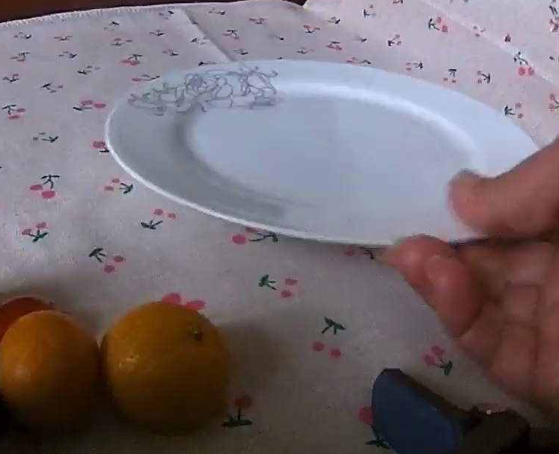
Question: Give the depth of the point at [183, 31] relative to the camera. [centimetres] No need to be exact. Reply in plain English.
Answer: 38 cm.

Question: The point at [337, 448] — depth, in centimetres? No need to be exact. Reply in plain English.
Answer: I'd estimate 14 cm.

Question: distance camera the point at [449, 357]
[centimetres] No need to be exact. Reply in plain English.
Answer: About 17 cm from the camera.

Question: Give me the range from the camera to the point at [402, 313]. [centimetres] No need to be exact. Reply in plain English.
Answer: It's about 18 cm away.

